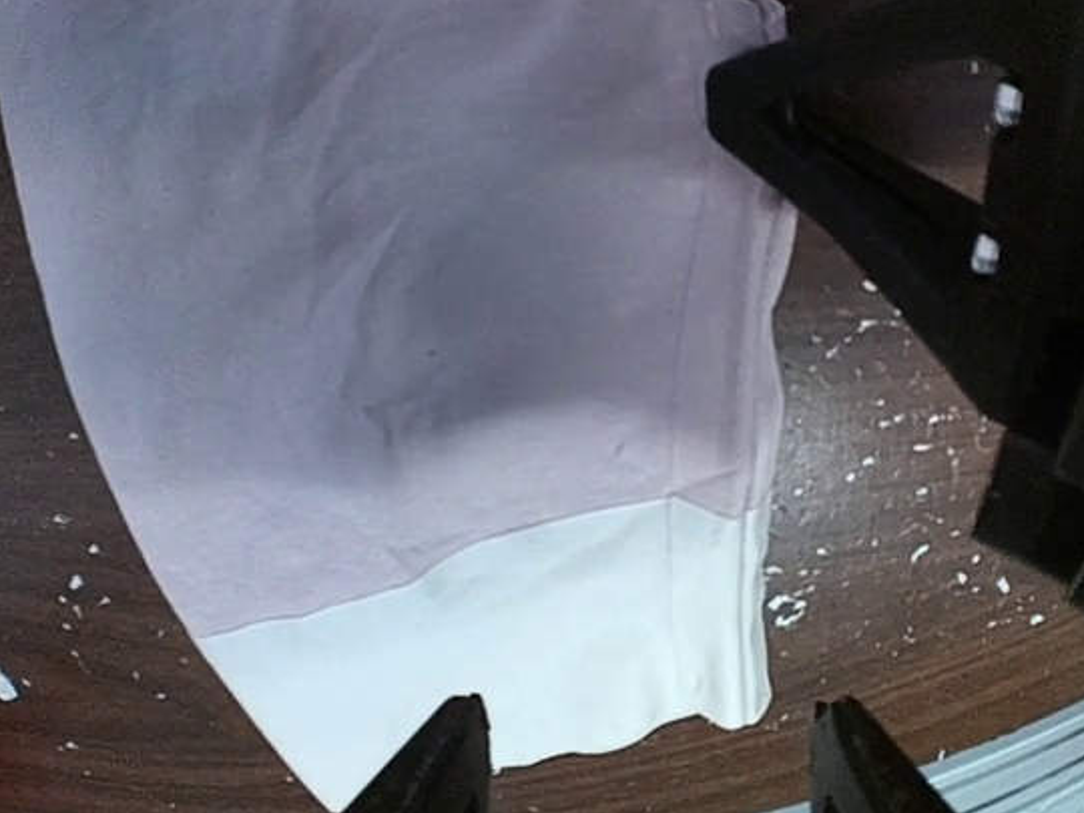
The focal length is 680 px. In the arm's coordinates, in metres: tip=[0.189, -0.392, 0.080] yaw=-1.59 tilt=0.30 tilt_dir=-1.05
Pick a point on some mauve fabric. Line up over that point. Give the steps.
Mauve fabric: at (408, 263)
Spot straight below the gripper: (577, 525)
Offset right in the image: about -0.033 m
Offset up in the image: about 0.064 m
Image right, in the arm's axes = (cos(yaw), sin(yaw)) = (cos(-1.59), sin(-1.59)) = (-0.019, -1.000)
Image up, in the arm's axes = (-sin(yaw), cos(yaw)) = (1.000, -0.019)
Move = offset right * image right + offset up * image up = -0.033 * (-0.019, -1.000) + 0.064 * (1.000, -0.019) = (0.065, 0.032) m
Target = tip + move = (0.189, -0.392) + (0.065, 0.032) = (0.254, -0.360) m
Length of the move = sqrt(0.065^2 + 0.032^2) = 0.072 m
Already lined up (within 0.02 m)? 0.072 >= 0.02, so no
